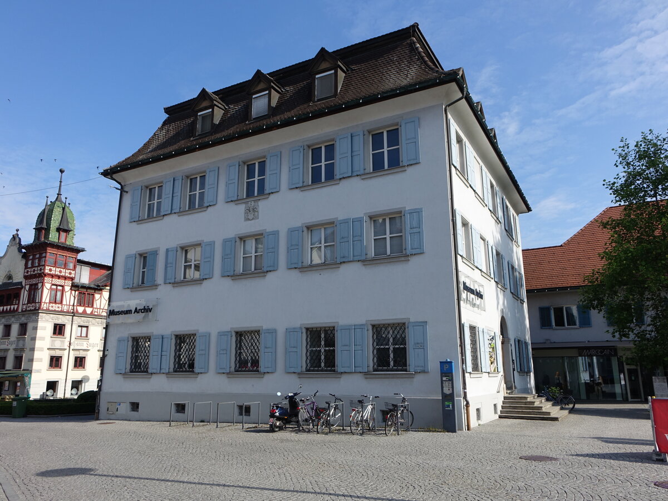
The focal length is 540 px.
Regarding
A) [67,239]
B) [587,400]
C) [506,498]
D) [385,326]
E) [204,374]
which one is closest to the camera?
[506,498]

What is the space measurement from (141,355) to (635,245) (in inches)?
786

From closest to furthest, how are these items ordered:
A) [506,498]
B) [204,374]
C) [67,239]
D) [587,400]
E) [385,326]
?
[506,498] → [385,326] → [204,374] → [587,400] → [67,239]

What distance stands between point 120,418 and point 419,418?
11952mm

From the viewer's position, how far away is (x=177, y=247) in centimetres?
2089

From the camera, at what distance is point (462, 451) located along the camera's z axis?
10711mm

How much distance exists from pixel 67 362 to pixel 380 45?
45.3 metres

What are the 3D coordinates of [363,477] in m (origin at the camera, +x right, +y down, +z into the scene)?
(0.45, 3.45, 8.27)

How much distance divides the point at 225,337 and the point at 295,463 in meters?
9.62

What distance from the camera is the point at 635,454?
1024cm

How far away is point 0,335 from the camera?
52000 millimetres

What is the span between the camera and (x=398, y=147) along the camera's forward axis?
56.0ft

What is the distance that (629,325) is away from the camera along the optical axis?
2355 centimetres

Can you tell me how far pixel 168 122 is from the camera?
24.1 metres

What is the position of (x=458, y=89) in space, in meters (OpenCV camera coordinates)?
(3.70, -4.79, 16.17)

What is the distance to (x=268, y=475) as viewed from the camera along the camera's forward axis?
8.56 metres

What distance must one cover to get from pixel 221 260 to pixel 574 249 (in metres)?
22.6

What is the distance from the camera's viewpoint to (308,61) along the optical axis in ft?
67.1

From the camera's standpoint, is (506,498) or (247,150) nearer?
(506,498)

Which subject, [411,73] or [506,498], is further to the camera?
[411,73]

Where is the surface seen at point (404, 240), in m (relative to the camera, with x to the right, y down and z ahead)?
(2.10, -0.29, 16.11)

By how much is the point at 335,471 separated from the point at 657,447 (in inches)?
217

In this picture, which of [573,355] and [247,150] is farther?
[573,355]
